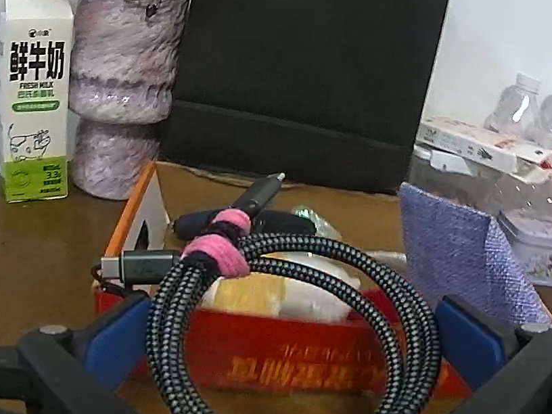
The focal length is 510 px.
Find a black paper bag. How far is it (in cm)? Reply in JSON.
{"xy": [311, 37], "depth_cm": 49.4}
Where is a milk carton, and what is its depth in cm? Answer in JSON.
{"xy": [36, 28], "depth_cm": 44.3}
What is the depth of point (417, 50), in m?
0.488
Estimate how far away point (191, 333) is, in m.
0.297
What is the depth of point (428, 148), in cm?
53.9
